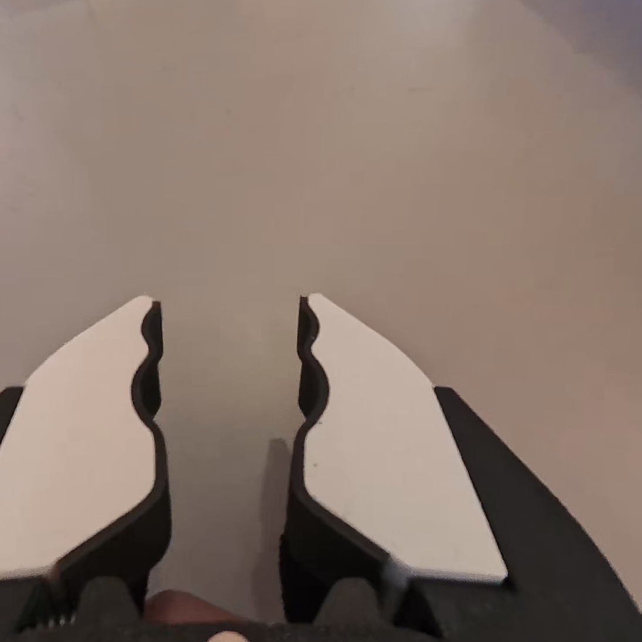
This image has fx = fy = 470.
The spot at (11, 559) is at a depth of 5.5 cm.
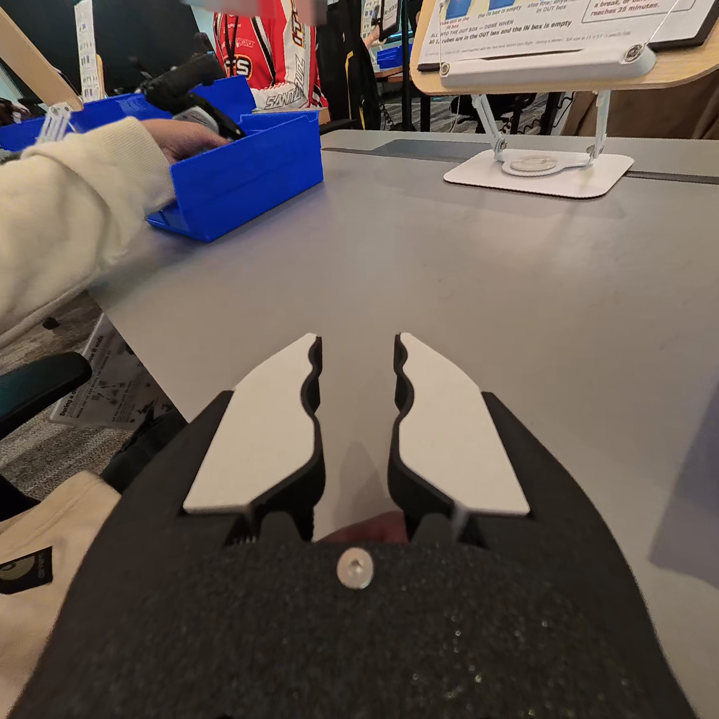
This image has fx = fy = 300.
The spot at (598, 173) is at a depth of 41.0 cm.
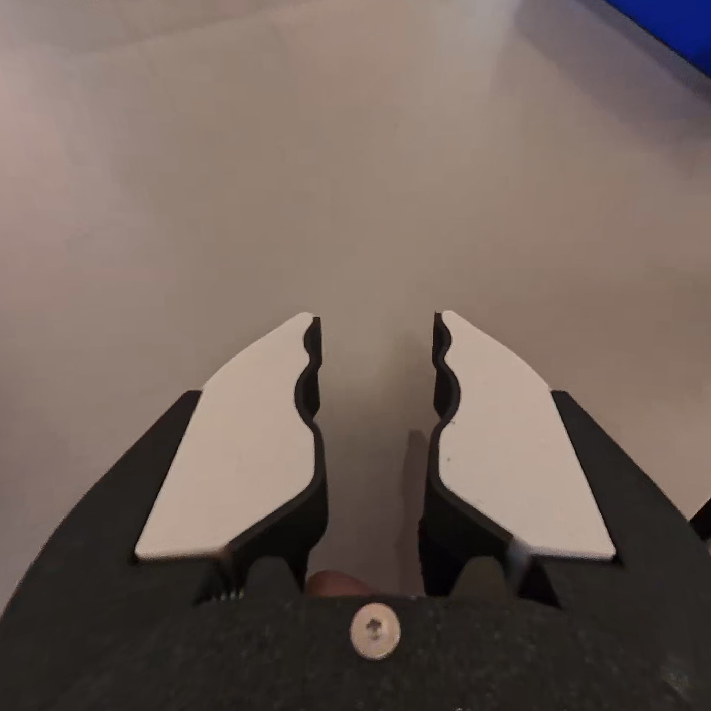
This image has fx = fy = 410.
The spot at (254, 49) is at a depth of 29.0 cm.
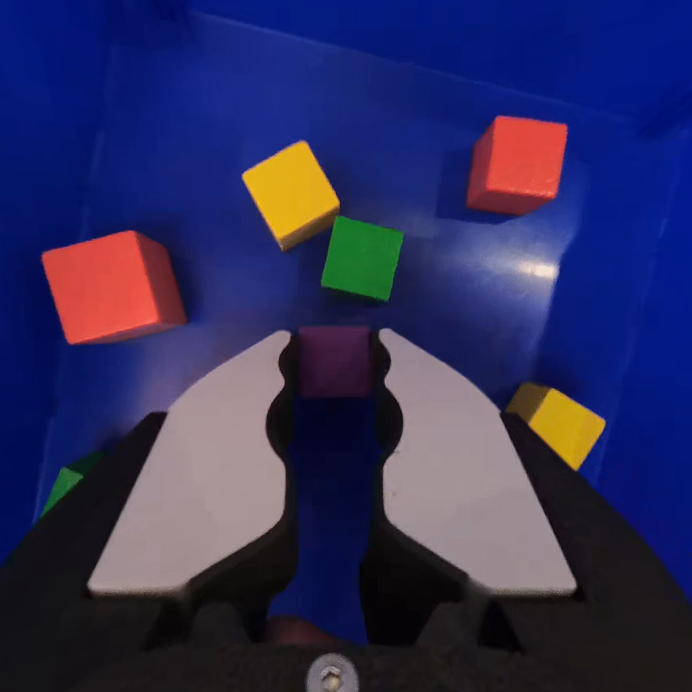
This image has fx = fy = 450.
The spot at (623, 450) is at a depth of 14.5 cm.
